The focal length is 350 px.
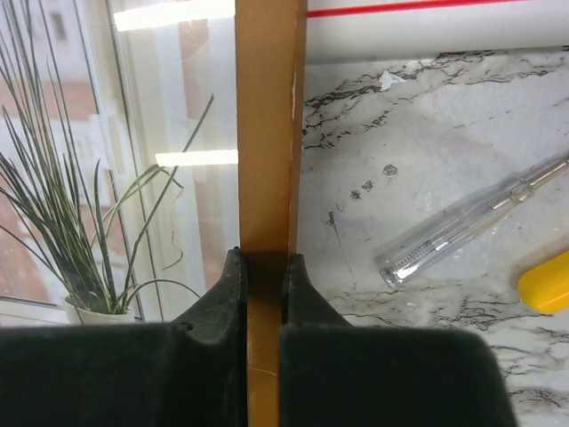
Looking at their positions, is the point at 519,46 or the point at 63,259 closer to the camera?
the point at 519,46

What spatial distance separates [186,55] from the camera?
128 millimetres

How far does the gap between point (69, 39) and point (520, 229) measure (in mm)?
202

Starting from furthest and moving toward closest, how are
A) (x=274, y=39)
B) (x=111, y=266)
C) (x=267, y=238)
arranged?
(x=111, y=266)
(x=267, y=238)
(x=274, y=39)

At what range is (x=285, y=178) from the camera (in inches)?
4.66

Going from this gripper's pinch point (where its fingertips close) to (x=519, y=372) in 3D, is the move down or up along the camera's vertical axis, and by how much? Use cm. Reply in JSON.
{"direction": "down", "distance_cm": 5.9}

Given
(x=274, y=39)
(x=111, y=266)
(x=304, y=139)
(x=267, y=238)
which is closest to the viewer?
(x=274, y=39)

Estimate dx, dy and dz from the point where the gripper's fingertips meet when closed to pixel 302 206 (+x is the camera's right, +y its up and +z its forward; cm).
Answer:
(1.3, 2.4, 2.0)

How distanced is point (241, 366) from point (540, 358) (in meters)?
0.17

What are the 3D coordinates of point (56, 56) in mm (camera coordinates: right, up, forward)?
(-93, 64, 139)

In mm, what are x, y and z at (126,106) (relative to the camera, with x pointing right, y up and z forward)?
(-66, 45, 141)

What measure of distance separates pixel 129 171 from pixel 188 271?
5.5 cm

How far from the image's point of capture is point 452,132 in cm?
14.4

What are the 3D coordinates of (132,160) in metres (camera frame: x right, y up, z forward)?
(-0.068, 0.024, 0.152)

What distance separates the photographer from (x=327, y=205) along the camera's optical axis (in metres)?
0.17

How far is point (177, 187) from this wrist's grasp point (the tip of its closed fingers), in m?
0.05

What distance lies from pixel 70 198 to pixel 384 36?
15.6cm

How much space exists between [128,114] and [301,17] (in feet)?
0.27

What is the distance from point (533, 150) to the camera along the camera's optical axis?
14.0cm

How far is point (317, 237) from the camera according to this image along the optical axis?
17.2 centimetres

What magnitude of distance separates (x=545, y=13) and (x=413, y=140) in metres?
0.06

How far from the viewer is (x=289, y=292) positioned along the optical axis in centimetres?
9.9

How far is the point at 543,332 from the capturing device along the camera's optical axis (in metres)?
0.16

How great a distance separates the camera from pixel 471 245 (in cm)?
15.8

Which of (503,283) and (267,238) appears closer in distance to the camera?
(267,238)

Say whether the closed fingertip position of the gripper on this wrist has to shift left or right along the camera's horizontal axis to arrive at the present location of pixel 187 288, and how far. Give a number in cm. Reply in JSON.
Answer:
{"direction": "left", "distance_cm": 4.5}

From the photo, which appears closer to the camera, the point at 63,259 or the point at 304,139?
the point at 304,139
